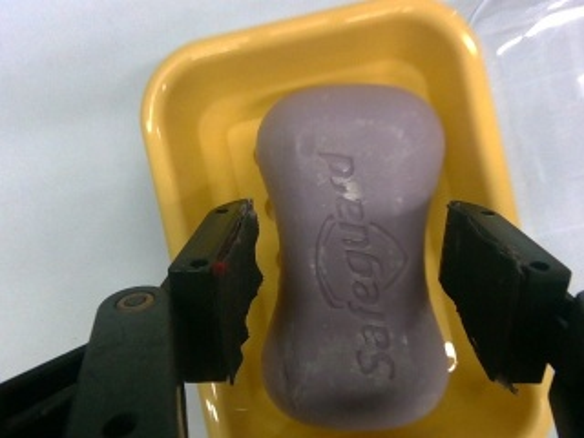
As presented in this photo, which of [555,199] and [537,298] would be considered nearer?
[537,298]

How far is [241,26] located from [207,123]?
0.139 ft

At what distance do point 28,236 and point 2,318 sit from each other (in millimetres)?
31

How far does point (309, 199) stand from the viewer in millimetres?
84

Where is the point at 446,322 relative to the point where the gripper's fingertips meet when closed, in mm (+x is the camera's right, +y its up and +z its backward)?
(30, -25, -6)

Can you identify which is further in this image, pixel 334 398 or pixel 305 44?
pixel 305 44

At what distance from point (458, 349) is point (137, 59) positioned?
0.15 meters

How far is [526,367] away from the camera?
7.2cm

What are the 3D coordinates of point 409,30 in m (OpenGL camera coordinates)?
(0.032, 0.051, -0.104)

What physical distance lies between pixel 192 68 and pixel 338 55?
41 millimetres

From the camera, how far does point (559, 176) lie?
0.429 ft

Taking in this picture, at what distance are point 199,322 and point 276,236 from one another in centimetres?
4.8

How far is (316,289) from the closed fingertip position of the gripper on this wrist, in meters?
0.03

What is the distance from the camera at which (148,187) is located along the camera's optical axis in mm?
143

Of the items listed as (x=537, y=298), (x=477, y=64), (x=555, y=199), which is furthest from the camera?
(x=555, y=199)

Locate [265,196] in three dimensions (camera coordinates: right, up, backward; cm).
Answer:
(-0.8, 0.7, -13.0)

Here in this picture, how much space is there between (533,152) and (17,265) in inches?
7.38

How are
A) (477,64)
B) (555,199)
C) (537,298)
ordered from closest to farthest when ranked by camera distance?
(537,298), (477,64), (555,199)

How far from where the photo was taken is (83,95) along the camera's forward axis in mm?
145

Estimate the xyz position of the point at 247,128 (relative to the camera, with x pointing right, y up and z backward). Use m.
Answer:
(-0.014, 0.029, -0.129)

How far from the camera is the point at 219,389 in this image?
10.5 cm

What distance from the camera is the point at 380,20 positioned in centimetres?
10.2

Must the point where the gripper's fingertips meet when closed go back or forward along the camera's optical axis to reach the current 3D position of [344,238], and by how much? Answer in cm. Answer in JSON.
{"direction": "back", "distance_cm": 2.8}

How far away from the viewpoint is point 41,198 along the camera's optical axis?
0.15m

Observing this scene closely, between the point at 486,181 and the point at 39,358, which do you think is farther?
the point at 39,358

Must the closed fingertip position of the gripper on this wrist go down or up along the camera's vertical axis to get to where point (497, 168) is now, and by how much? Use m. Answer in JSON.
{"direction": "up", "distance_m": 0.020}

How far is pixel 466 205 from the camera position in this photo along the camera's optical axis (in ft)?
0.31
